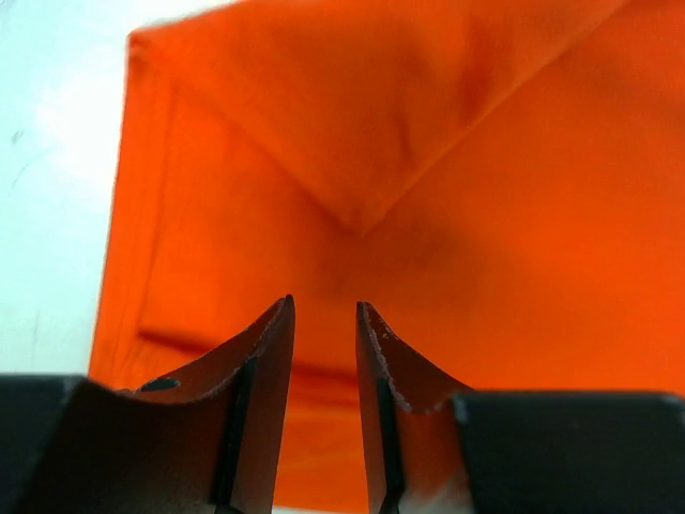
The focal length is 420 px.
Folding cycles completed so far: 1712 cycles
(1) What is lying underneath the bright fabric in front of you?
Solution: A pale, whitish surface is under the orange cloth.
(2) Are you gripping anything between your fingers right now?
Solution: No, the gripper's fingers are open with nothing held between them.
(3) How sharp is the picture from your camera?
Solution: Somewhat soft and blurry
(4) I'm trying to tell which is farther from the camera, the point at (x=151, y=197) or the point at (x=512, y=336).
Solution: the point at (x=512, y=336)
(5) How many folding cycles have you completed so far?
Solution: 1712 cycles
